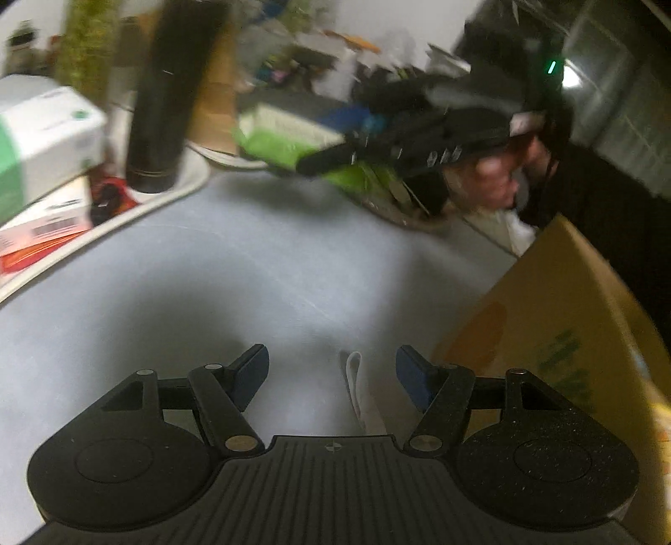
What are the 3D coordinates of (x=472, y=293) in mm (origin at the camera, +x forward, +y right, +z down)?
(393, 189, 20)

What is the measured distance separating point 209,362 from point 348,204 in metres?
0.289

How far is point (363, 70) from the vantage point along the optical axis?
0.527 m

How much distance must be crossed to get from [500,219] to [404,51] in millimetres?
577

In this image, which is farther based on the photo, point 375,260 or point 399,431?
point 375,260

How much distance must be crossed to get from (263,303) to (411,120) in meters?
0.171

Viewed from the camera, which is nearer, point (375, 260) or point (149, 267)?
point (149, 267)

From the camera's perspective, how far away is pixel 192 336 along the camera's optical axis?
0.633ft

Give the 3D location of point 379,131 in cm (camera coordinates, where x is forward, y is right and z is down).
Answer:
(17.6, 2.9, -9.1)

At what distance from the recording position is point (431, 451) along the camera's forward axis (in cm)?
5.7

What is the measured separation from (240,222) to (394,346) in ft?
0.613

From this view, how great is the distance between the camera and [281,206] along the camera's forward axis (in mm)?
343

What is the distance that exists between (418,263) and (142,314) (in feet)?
1.023

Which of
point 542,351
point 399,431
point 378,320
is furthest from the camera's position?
point 378,320

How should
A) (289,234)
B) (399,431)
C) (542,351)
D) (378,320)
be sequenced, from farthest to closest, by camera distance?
1. (289,234)
2. (378,320)
3. (399,431)
4. (542,351)

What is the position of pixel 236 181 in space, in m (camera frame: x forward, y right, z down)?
(0.342, -0.113, -0.115)

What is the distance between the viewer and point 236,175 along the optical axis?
349 mm

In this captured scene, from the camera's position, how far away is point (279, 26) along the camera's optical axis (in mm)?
486

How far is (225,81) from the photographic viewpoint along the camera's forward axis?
0.916 ft

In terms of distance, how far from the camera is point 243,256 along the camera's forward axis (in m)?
0.265

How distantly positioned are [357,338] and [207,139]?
0.968 feet

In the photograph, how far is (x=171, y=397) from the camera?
8.0 cm

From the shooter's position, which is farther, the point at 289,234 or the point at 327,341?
the point at 289,234
